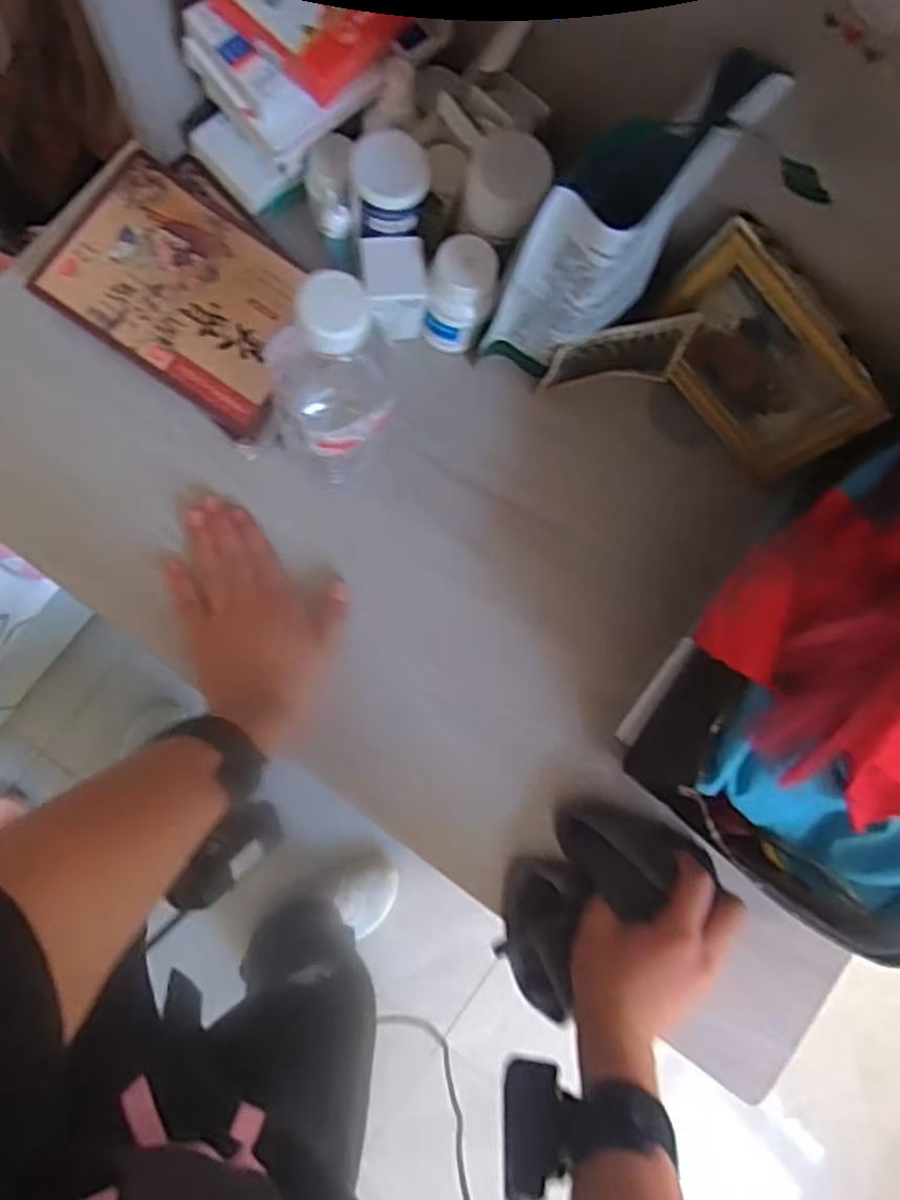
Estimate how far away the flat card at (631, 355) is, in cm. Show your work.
Edge pixels: (541, 386), (701, 316)
Real span ≈ 12.6 cm
Span in pixels = √((701 - 541)² + (386 - 316)²) = 175 px
Focal length ≈ 750 px
Depth = focal length · real span / span in pixels = 750 · 12.6 / 175 = 54.0 cm
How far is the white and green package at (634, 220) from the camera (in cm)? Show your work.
Edge pixels: (743, 49), (514, 363)
Real span ≈ 23.5 cm
Span in pixels = √((743 - 514)² + (363 - 49)²) = 389 px
Depth = focal length · real span / span in pixels = 750 · 23.5 / 389 = 45.3 cm
